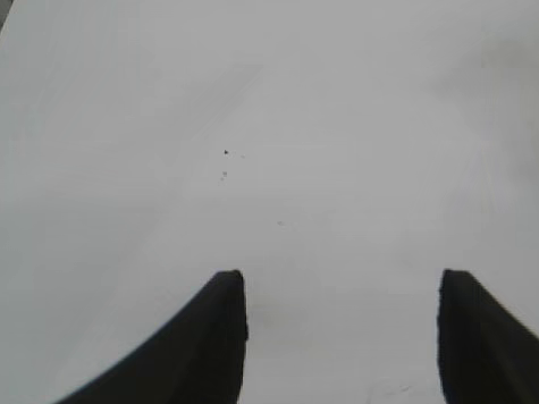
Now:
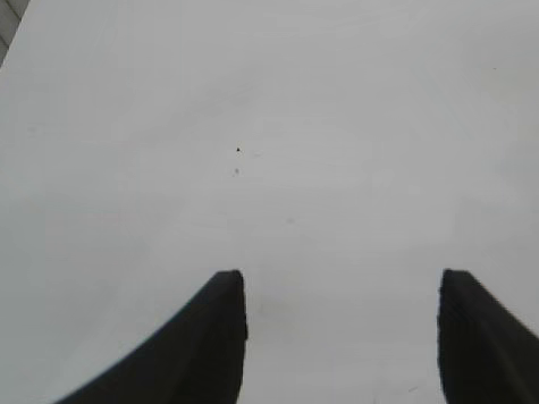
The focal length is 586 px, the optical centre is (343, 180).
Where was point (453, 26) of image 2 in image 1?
[439, 24]
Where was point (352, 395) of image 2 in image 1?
[346, 395]
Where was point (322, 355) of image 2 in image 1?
[316, 356]
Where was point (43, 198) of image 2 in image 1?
[29, 204]
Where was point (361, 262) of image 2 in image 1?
[352, 262]
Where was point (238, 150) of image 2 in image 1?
[226, 152]
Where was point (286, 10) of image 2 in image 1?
[272, 10]
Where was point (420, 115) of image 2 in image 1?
[408, 113]
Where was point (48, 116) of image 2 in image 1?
[32, 121]
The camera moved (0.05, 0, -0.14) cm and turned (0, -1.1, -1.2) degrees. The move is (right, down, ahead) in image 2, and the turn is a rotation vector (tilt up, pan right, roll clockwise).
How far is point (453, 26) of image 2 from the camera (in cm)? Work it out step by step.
In image 1: (439, 24)
Lens distortion: small
With the camera's turn undone = (439, 24) rotated by (0, 1.1, 1.2) degrees = (454, 26)
Parallax in x = 454 − 453 = 1 px, too small to triangulate
Depth by eye ≈ 50.0 cm
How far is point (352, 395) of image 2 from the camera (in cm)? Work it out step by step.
In image 1: (346, 395)
Lens distortion: small
With the camera's turn undone = (346, 395) rotated by (0, 1.1, 1.2) degrees = (353, 395)
Parallax in x = 353 − 352 = 1 px, too small to triangulate
Depth by eye ≈ 32.7 cm
